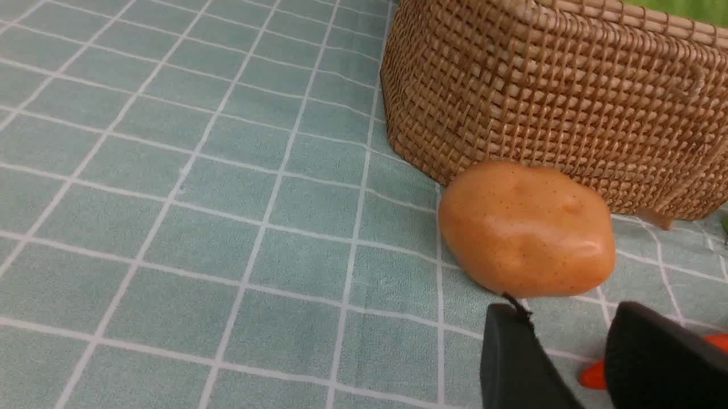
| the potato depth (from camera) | 23.2 cm. |
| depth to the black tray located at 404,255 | Black tray not found. |
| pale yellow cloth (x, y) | Not in this picture. |
